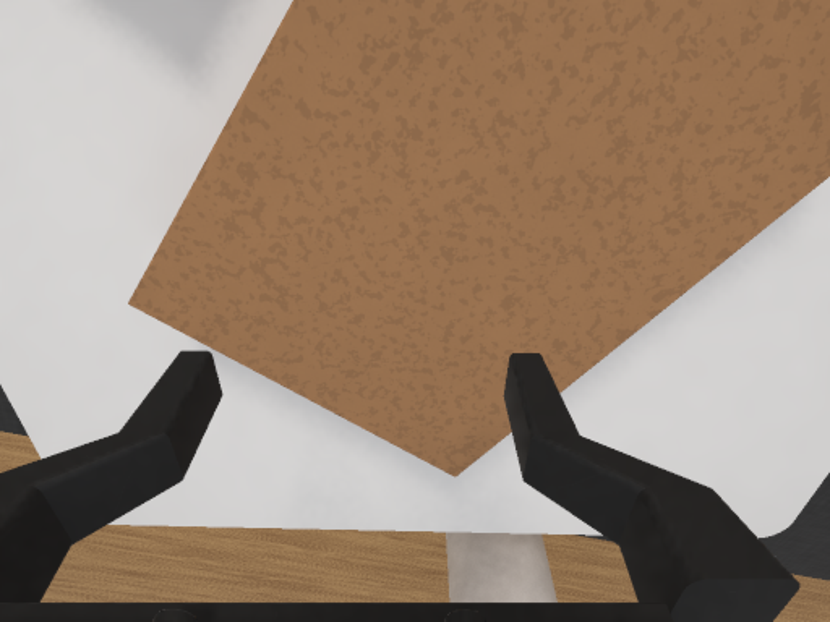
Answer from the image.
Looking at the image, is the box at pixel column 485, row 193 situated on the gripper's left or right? right
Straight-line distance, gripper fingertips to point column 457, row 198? 6.3 cm
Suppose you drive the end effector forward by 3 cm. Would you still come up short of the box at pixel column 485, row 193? yes
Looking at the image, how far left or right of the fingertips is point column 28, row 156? 12.5 cm to the left
